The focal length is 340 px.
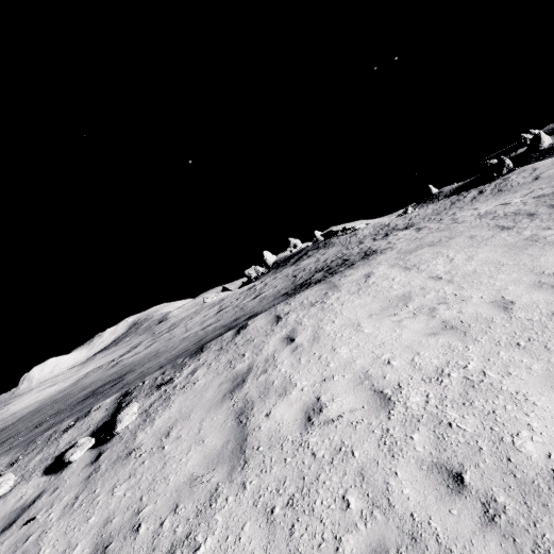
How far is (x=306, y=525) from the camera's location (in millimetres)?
3587

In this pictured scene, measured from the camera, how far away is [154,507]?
463cm

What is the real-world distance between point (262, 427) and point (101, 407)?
482cm

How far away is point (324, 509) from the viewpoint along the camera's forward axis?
366 cm

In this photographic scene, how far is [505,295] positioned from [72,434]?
9.32m

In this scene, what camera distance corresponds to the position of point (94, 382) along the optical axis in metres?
16.1

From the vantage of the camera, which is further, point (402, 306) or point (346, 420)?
point (402, 306)

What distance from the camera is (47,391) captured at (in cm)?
1995

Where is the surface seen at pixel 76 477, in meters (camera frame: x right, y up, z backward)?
(-3.41, -3.42, -5.99)

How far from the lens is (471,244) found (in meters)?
10.3

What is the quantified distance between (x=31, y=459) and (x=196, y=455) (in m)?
4.34

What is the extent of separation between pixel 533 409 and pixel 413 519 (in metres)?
1.88

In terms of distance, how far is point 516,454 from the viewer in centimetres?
340

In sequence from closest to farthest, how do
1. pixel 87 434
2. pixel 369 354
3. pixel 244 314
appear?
pixel 369 354 < pixel 87 434 < pixel 244 314

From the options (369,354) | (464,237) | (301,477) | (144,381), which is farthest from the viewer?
(464,237)

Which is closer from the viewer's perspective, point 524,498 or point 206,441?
point 524,498

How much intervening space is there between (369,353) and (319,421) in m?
1.64

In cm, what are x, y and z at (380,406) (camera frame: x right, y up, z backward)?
(142, -178, -468)

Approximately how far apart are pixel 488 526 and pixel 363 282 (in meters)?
7.01

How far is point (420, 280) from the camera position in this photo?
8.65 metres

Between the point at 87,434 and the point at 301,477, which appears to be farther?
the point at 87,434

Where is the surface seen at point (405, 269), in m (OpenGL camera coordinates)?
(3.74, 0.21, -9.75)

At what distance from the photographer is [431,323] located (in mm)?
6375
